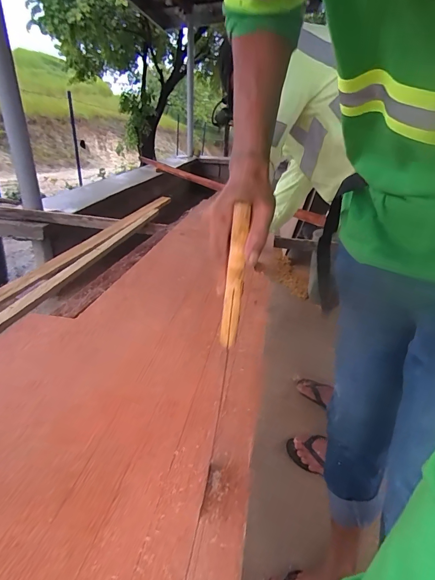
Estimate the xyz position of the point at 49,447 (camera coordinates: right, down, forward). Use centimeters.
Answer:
(-21.7, 20.2, 45.9)

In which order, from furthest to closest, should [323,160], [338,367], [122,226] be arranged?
[122,226] → [323,160] → [338,367]

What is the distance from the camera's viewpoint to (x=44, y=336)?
67.0 cm

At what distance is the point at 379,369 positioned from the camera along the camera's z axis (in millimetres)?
539

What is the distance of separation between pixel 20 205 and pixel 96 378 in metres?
1.53

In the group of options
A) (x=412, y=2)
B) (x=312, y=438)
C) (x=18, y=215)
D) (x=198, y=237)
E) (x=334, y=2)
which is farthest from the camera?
(x=18, y=215)

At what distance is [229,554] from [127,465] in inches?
6.26

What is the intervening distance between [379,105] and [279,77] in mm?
146

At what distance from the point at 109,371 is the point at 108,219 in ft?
4.31

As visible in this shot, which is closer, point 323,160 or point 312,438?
point 323,160

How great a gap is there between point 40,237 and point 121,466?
148.2 cm

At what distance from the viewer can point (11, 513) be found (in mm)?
387

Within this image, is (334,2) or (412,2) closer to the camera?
(412,2)

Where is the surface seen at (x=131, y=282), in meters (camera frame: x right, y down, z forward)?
(-0.226, -0.022, 0.899)

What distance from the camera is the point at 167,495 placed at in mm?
407

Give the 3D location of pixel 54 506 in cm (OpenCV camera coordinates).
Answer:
(-17.9, 23.8, 39.3)

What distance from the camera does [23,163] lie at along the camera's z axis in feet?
5.38

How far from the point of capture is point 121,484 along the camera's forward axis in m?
0.42

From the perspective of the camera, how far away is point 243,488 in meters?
0.42

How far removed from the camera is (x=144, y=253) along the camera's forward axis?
1.11 meters

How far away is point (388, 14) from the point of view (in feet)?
0.74

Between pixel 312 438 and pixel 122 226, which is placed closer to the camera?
pixel 312 438

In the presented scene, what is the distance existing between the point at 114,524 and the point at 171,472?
0.261 ft
